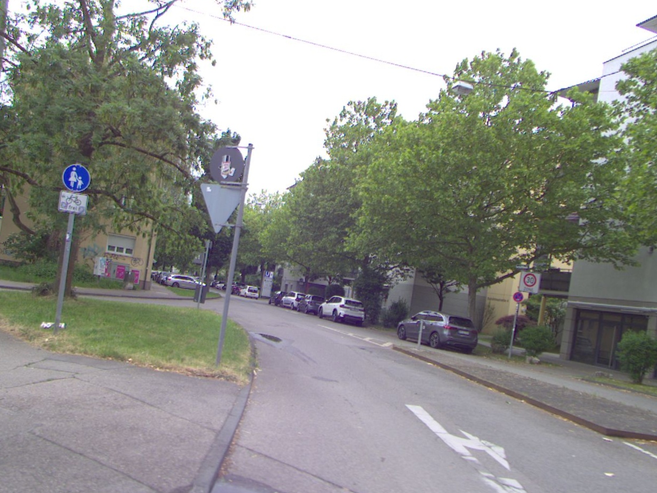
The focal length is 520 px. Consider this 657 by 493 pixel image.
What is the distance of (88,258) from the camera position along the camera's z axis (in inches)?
1333

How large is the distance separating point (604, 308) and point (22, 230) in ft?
102

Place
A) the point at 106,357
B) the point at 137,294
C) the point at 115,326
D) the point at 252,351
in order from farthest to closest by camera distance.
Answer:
the point at 137,294 → the point at 252,351 → the point at 115,326 → the point at 106,357

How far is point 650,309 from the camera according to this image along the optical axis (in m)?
24.1

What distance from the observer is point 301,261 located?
47.1 metres

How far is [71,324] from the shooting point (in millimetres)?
9674

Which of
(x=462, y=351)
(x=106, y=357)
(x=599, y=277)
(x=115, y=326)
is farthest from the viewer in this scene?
(x=599, y=277)

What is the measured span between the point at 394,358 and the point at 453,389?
464 cm

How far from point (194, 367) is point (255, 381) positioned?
1.08 metres

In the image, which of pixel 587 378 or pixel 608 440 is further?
pixel 587 378

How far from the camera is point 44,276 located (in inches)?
1070

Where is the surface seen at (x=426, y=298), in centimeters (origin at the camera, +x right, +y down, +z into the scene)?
(793, 412, 4370)

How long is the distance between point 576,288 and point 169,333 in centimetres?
2347

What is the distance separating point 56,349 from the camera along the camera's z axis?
7.36 m

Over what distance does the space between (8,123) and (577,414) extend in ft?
44.1

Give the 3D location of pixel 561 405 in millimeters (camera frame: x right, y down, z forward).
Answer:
(4343, 2892, 10131)

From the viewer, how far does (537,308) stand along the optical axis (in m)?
36.2

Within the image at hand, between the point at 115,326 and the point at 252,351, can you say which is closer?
the point at 115,326

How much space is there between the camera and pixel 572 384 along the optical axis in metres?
17.1

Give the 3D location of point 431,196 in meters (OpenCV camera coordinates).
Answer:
(4.31, -1.99, 22.98)

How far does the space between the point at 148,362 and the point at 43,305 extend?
6.12 metres

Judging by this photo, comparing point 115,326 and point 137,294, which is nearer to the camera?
point 115,326

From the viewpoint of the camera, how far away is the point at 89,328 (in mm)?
9433
